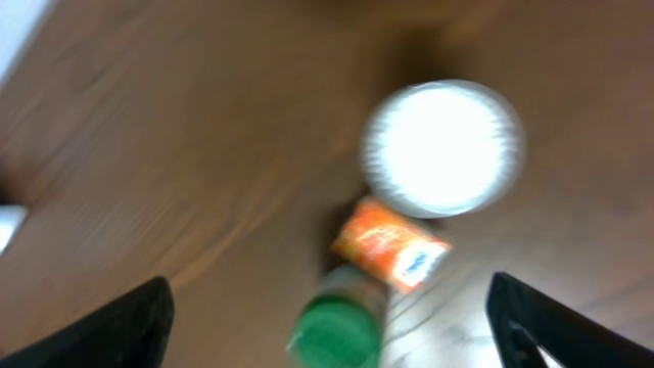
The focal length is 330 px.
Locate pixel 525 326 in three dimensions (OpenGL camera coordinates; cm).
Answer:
(4.7, -3.4, -7.7)

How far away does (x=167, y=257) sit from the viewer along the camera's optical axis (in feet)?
1.18

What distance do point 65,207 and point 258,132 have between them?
0.27 meters

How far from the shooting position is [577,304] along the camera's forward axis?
0.26 metres

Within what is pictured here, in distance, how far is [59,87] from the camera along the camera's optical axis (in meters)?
0.37

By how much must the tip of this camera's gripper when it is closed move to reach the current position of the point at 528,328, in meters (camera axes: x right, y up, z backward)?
(0.047, 0.001, 0.019)

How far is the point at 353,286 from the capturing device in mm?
255

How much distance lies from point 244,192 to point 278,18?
0.16m

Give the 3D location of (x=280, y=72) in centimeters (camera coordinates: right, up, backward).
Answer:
(-3.9, 9.9, -29.7)

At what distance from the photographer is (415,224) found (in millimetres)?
262

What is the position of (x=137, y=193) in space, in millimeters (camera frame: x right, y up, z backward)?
(-204, -12, -360)

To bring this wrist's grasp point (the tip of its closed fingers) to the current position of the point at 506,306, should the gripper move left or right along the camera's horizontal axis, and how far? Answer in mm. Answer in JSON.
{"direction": "right", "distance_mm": 47}

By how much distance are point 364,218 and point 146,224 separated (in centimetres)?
24.7

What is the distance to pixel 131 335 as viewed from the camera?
0.08 m

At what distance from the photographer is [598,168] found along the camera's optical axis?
241 mm

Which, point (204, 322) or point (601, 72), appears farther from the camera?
point (204, 322)

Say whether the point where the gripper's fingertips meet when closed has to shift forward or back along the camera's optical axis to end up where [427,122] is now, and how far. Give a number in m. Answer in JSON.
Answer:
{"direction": "forward", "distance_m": 0.105}

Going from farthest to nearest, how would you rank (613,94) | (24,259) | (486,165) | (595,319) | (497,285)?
(24,259) → (595,319) → (613,94) → (486,165) → (497,285)

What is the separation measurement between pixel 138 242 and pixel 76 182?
4.19 inches

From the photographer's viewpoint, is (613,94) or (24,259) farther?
(24,259)

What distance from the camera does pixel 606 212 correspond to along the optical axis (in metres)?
0.24

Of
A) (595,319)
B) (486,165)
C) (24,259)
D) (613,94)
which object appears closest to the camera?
(486,165)

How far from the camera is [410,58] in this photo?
0.27 metres

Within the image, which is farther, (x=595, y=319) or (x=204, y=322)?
(x=204, y=322)

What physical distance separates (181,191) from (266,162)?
10.3 cm

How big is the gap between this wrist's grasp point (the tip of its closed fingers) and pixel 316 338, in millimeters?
146

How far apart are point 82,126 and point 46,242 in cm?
16.3
